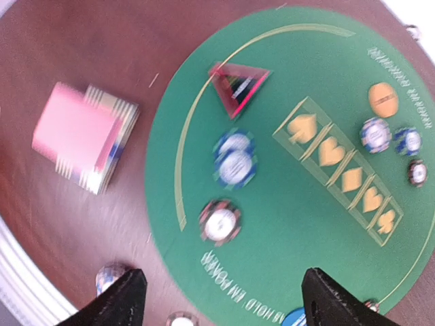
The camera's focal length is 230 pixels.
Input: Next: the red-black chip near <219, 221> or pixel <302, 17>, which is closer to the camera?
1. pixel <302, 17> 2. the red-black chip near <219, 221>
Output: 2.
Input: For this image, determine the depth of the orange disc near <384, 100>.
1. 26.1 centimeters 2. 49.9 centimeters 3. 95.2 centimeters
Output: 1.
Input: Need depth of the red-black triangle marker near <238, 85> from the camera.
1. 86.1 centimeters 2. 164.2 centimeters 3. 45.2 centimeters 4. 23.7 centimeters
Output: 4.
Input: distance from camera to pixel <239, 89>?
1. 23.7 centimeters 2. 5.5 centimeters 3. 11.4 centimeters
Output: 1.
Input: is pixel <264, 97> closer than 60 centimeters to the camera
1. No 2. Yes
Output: 2.
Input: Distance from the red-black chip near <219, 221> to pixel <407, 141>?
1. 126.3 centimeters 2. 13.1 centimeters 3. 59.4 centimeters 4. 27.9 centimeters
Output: 4.
